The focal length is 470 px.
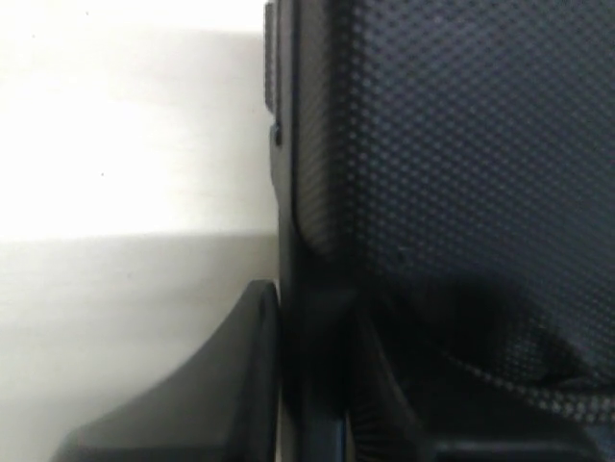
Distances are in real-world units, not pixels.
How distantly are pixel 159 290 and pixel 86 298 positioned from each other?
0.99 inches

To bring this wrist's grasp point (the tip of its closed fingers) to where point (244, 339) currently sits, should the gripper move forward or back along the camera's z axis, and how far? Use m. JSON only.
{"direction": "back", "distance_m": 0.035}

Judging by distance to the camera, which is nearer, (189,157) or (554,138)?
(554,138)

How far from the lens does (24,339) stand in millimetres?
164

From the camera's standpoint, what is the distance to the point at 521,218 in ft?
0.276

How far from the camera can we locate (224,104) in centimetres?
18.9

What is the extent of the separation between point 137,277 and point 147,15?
0.100 meters

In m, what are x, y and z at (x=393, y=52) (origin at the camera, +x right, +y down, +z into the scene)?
(0.014, -0.025, 0.075)

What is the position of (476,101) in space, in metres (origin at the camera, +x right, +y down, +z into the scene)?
(0.028, -0.018, 0.079)

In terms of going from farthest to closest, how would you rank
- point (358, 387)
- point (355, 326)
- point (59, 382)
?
point (59, 382) → point (355, 326) → point (358, 387)

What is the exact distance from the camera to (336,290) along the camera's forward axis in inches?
3.48

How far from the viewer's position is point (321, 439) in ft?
0.331

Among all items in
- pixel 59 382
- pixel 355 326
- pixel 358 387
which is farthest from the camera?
pixel 59 382

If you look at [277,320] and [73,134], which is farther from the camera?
[73,134]

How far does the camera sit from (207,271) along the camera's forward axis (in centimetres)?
18.2

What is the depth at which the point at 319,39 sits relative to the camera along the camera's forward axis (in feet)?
0.251

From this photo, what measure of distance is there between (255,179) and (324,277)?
10.7cm

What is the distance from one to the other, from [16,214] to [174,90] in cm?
7.1

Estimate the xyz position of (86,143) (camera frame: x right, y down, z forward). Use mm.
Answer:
(-80, -24, 175)

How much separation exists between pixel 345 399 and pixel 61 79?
163 mm

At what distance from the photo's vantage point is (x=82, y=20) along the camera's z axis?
0.585ft

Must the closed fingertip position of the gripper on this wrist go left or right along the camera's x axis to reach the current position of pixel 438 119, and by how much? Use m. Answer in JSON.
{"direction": "right", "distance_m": 0.020}

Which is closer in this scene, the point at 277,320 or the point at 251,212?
the point at 277,320

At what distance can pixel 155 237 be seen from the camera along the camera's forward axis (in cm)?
17.8

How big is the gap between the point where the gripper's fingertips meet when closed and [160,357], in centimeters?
8.1

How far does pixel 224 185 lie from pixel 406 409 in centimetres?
13.8

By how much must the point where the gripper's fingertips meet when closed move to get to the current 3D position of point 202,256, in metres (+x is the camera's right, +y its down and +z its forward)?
(-0.041, -0.014, 0.062)
